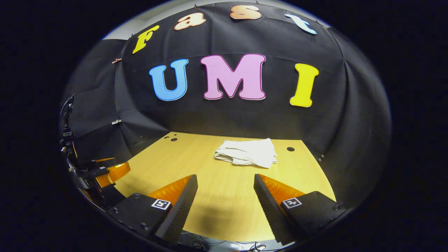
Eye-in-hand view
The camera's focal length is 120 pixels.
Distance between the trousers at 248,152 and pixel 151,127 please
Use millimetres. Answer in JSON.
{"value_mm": 872}
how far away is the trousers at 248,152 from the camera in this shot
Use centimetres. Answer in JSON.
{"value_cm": 57.4}
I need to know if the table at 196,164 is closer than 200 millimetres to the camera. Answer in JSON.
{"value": false}
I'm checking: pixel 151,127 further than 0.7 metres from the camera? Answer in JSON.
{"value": true}
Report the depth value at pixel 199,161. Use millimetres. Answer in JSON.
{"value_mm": 583}
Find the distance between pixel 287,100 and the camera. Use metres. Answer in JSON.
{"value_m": 0.569}
